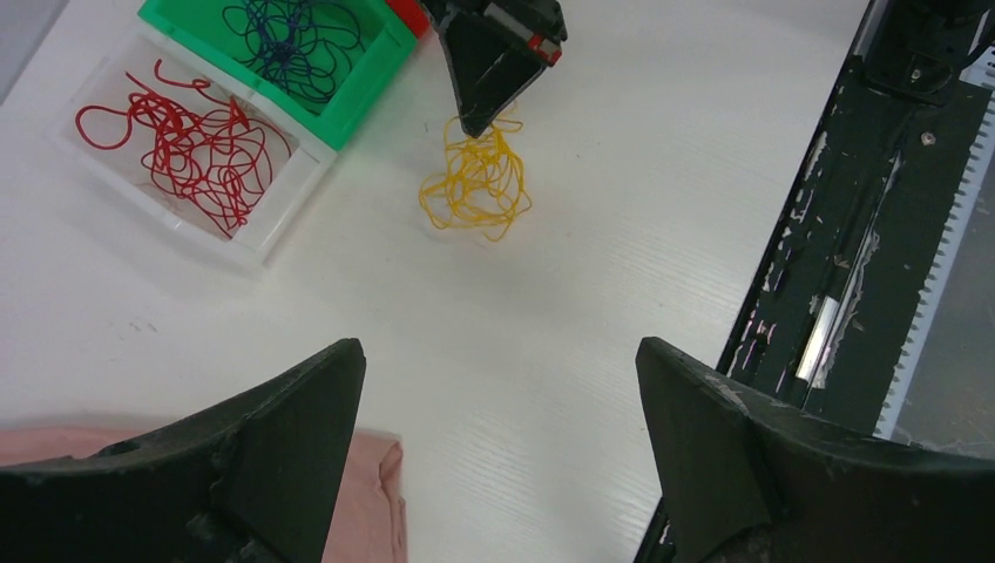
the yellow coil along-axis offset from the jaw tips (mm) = 254
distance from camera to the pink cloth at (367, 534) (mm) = 388
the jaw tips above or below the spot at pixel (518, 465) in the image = above
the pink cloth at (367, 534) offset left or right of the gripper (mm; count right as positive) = -104
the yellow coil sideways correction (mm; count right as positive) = -27
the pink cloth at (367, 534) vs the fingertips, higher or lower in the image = lower
